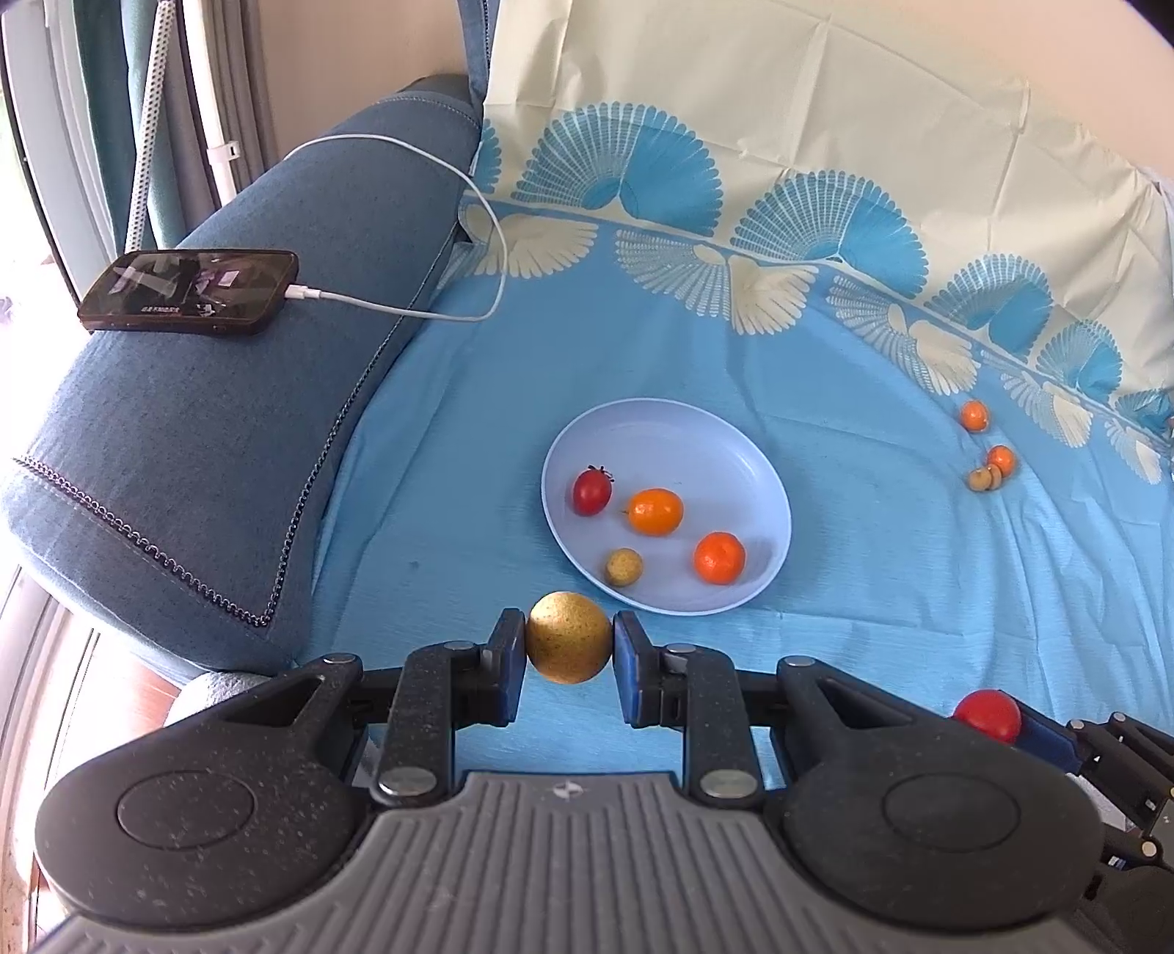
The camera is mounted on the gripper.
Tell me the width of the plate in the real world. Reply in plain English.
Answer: I'd estimate 19.3 centimetres.
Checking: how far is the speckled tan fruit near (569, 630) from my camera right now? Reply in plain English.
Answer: Maybe 13.0 centimetres.
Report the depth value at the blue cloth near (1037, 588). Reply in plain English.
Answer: It's 40.9 centimetres away.
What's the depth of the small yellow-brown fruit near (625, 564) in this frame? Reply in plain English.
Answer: I'd estimate 36.1 centimetres.
